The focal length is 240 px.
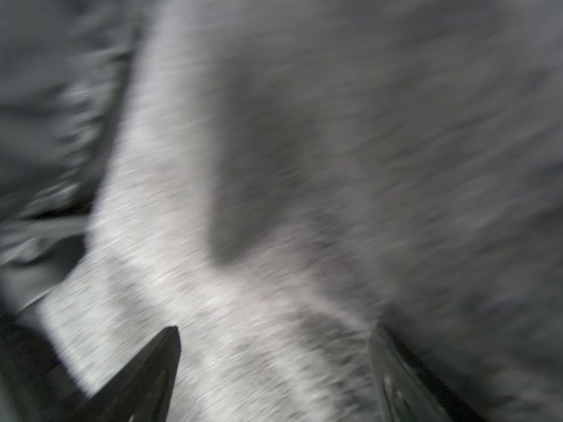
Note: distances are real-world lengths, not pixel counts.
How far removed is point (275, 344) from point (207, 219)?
6.5cm

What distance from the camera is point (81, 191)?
16.4 centimetres

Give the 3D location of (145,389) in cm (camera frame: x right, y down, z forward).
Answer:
(-4.1, 5.1, 7.1)

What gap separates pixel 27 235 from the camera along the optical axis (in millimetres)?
169

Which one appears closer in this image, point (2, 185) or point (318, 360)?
point (318, 360)

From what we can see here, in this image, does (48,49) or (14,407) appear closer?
(48,49)

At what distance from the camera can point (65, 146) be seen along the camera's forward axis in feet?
0.431

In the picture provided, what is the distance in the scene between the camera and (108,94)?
0.121 metres

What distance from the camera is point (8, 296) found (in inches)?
6.85

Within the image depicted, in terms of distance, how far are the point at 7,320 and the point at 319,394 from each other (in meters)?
0.229

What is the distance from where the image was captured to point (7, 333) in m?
0.169

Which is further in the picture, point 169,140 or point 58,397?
point 58,397

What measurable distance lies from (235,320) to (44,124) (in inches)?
5.36

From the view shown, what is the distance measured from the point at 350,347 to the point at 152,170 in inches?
4.41

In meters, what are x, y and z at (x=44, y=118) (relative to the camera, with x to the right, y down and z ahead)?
(-0.119, -0.044, 0.115)

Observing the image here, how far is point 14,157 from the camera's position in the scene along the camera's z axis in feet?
0.400

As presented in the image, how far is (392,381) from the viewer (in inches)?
3.19

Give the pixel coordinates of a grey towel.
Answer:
[279,183]
